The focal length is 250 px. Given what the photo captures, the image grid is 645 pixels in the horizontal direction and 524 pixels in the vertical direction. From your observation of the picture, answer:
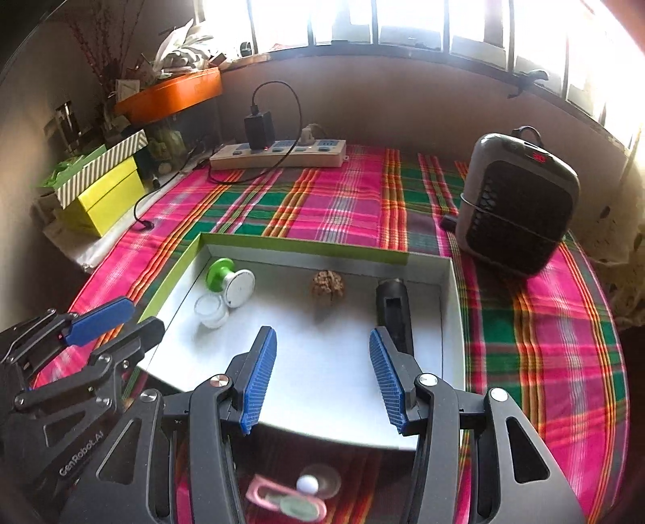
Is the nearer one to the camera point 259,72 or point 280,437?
point 280,437

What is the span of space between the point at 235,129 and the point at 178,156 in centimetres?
16.3

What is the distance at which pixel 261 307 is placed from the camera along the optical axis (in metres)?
0.209

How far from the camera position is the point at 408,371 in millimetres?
82

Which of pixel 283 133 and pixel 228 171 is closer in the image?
pixel 228 171

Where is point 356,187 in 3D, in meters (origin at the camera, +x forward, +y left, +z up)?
(0.337, -0.052, 0.118)

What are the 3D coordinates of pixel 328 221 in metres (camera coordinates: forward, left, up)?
(0.282, -0.010, 0.056)

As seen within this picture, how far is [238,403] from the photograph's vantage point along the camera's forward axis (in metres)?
0.070

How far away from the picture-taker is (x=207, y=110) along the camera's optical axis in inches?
18.42

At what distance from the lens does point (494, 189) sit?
169 mm

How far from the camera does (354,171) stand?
0.372m

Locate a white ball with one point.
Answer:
(306, 484)

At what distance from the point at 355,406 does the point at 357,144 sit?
478 millimetres

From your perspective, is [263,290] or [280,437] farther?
[263,290]

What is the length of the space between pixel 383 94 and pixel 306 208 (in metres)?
0.319

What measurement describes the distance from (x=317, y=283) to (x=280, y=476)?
147 millimetres

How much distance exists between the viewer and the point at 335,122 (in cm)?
46.5

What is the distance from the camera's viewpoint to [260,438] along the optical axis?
138mm
